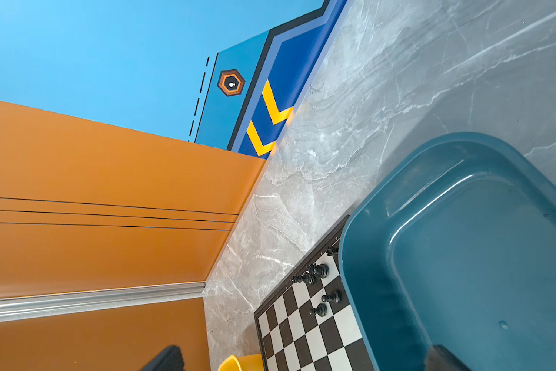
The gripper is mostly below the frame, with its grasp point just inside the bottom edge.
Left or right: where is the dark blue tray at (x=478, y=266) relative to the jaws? Right
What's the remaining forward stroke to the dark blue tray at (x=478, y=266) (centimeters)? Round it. About 10 centimeters
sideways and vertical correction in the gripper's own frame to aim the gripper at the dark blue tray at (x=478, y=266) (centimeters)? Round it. 15 centimeters right, then 4 centimeters down
